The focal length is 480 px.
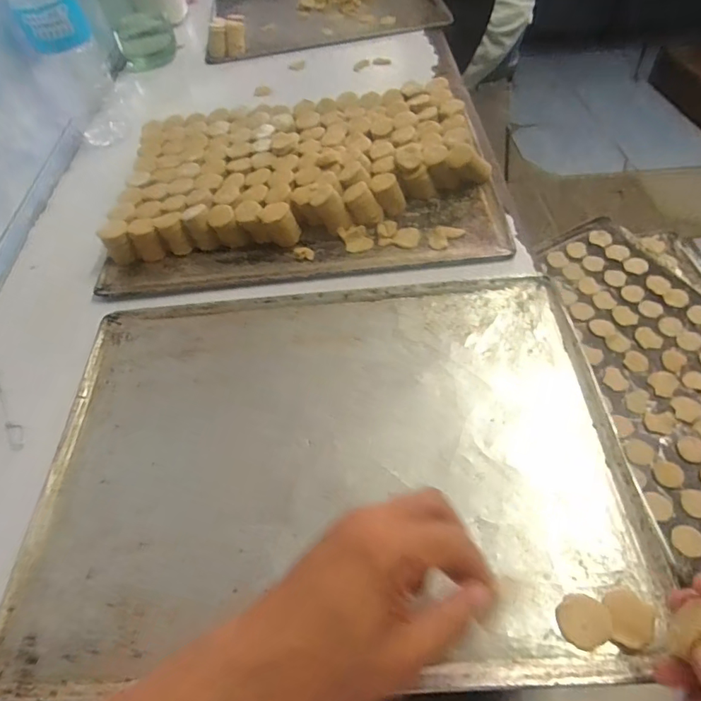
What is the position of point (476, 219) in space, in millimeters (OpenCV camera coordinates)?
(140, -146, 534)

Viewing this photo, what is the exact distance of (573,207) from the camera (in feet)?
6.36

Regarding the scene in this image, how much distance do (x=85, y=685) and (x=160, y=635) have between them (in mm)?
52

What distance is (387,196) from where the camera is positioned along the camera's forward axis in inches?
21.68

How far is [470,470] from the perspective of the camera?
382mm

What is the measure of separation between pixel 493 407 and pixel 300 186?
0.33 meters

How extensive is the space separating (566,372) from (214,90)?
33.48 inches

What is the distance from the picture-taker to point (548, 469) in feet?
1.22

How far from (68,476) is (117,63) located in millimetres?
876

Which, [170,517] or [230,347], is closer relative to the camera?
[170,517]

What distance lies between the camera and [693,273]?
0.70 meters

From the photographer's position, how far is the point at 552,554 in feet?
1.09

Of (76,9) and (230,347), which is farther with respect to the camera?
(76,9)

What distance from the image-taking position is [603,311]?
0.68 metres

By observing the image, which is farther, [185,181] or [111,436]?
[185,181]

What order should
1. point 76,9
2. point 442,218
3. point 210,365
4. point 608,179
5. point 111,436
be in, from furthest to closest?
point 608,179
point 76,9
point 442,218
point 210,365
point 111,436

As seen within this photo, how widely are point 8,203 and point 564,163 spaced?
2.18 meters

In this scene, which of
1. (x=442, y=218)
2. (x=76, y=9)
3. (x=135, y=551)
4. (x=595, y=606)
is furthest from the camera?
(x=76, y=9)

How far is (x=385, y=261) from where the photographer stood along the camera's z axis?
51.3 centimetres

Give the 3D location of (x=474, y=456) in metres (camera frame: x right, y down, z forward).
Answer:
(0.101, 0.086, 0.390)

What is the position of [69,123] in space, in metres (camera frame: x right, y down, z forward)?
(-0.437, -0.353, 0.746)

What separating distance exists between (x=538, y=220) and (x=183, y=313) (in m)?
1.85

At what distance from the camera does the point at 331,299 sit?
48.4cm
